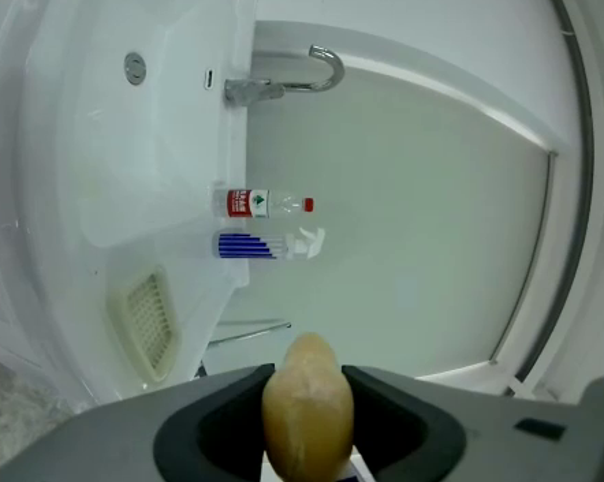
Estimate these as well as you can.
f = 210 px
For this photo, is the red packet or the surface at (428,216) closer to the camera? Not found
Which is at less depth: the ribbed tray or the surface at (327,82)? ribbed tray
